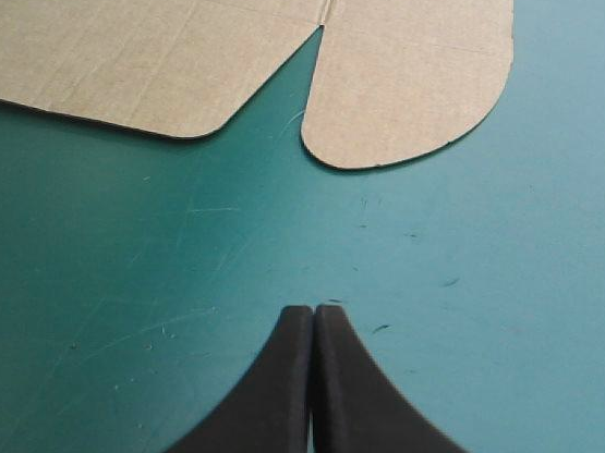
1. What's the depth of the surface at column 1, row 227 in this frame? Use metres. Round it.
0.21 metres
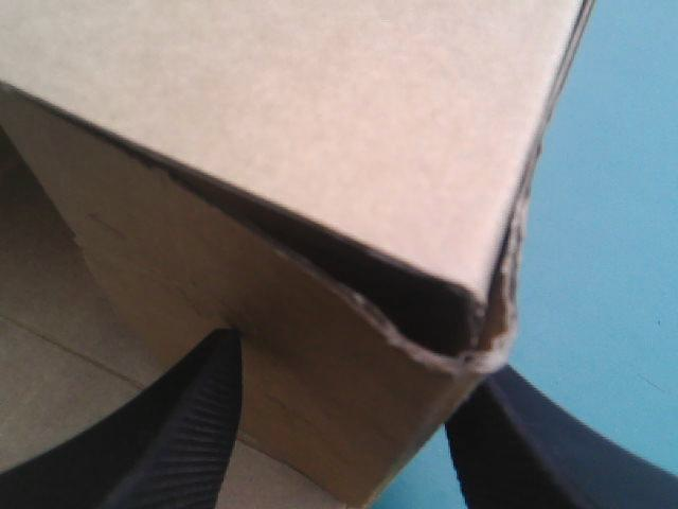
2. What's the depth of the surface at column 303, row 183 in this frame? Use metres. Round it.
0.07 metres
